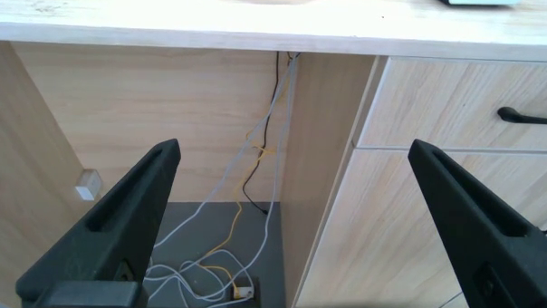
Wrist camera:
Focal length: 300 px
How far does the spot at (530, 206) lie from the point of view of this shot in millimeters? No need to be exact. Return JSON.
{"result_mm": 506}

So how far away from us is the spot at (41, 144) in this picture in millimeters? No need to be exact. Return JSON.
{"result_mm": 875}

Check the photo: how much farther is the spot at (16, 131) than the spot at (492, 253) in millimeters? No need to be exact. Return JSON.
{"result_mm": 707}

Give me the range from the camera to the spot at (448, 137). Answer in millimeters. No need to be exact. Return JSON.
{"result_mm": 382}

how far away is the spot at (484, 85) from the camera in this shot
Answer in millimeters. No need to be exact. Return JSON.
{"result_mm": 328}

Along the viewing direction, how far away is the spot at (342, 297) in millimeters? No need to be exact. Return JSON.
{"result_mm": 779}

